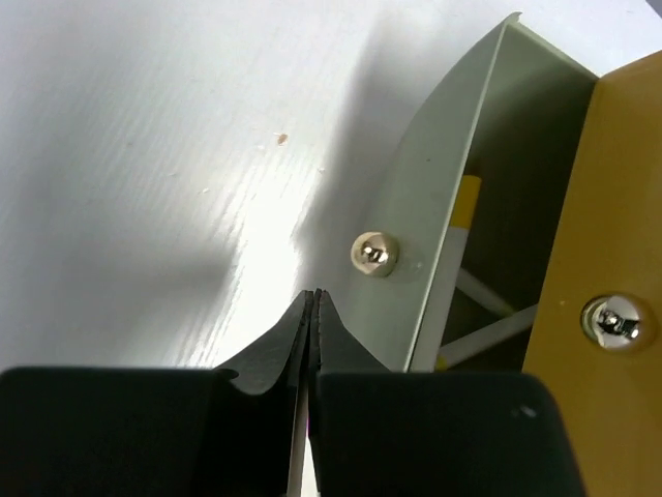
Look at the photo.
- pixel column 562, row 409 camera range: 160 mm
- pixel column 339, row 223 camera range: 248 mm
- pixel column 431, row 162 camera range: 182 mm
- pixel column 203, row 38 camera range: 210 mm
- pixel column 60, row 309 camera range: 197 mm
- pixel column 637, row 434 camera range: 135 mm
